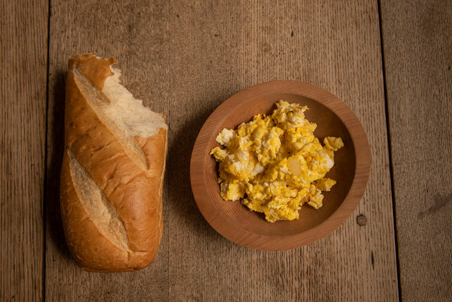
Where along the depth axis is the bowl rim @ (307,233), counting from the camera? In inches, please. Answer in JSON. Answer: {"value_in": 13.0}
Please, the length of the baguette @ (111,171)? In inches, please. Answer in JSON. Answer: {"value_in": 7.8}
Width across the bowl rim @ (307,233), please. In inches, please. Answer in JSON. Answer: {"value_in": 6.5}
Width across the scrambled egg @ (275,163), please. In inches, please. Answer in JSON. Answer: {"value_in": 4.5}
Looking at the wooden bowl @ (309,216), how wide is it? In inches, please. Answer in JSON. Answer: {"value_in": 6.5}
